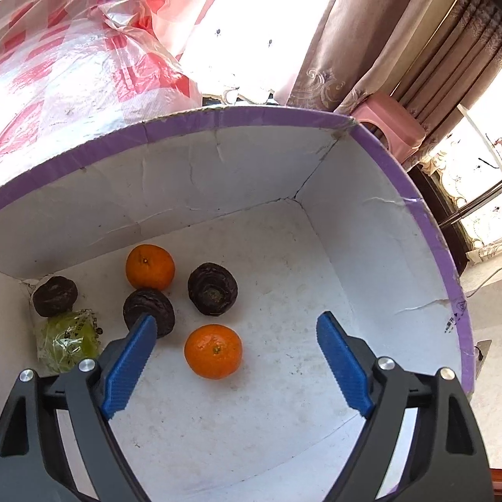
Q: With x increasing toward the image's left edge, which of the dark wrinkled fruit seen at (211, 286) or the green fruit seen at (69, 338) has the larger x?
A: the green fruit
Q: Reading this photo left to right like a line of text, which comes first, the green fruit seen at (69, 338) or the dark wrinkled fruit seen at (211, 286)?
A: the green fruit
